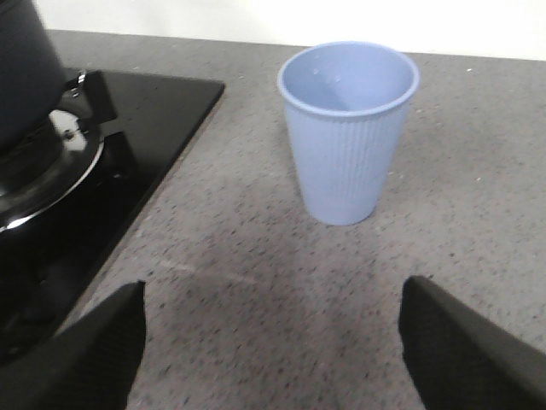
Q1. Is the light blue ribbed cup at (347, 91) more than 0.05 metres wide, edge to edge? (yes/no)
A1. Yes.

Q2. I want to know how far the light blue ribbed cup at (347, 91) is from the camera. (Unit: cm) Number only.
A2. 28.8

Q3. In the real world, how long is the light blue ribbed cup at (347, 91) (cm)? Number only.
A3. 11.4

